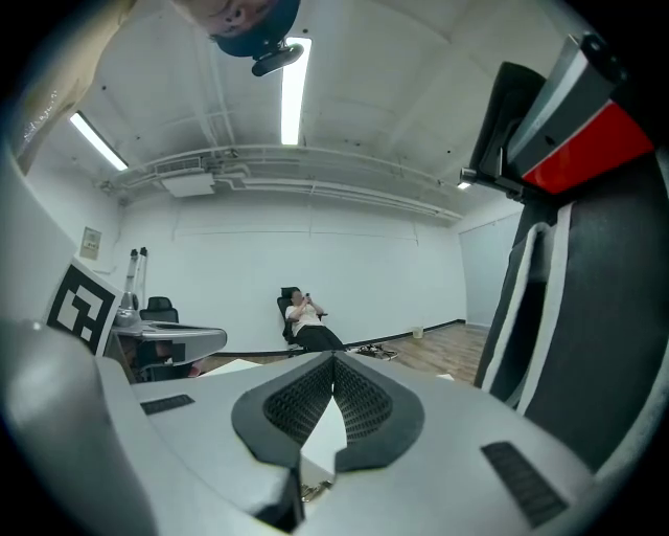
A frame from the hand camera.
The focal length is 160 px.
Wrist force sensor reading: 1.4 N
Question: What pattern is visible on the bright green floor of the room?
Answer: The floor is brown and wood-like, not green.

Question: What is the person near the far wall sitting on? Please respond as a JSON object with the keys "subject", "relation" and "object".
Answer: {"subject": "person", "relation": "on", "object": "chair"}

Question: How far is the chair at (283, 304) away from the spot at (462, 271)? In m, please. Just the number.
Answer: 4.44

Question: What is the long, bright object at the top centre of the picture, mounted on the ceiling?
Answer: A ceiling light.

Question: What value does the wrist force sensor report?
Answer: 1.4 N

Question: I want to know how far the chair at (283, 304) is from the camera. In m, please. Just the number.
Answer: 2.23

